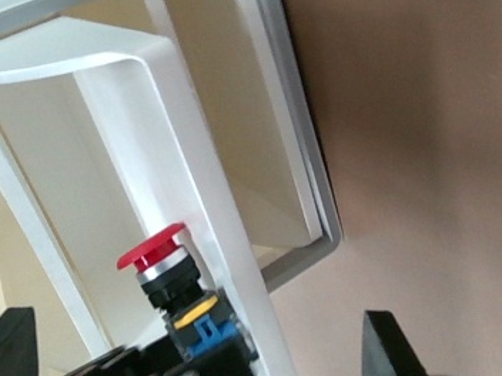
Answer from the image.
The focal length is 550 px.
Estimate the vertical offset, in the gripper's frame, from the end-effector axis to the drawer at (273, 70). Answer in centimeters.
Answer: up by 8.6 centimeters
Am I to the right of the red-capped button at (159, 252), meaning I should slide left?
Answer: yes
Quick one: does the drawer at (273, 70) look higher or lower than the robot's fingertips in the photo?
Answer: higher
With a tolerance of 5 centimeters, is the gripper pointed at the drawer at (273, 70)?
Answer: no
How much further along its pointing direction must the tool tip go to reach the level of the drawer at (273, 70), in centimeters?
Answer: 26.1 centimeters
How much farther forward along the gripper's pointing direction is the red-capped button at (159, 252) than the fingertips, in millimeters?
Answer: 108 millimeters
